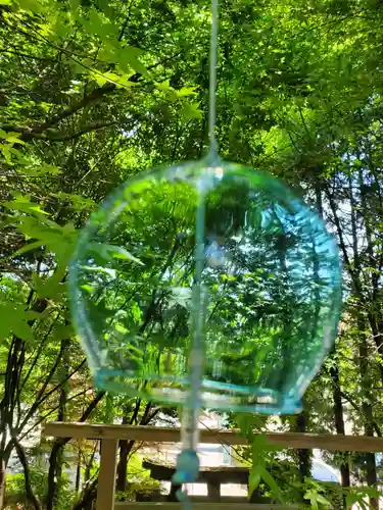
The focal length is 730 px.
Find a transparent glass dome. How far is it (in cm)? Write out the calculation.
Location: (238, 287)
Edges: (73, 262), (338, 313)
Apparent size = sqrt((338 - 73)^2 + (313 - 262)^2) = 270 px
Real size ≈ 7.9 cm
Distance = focal length * real size / apparent size = 730 * 7.9 / 270 = 21.4 cm
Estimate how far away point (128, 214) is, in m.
0.223
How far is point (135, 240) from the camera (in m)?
0.221
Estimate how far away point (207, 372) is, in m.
0.205
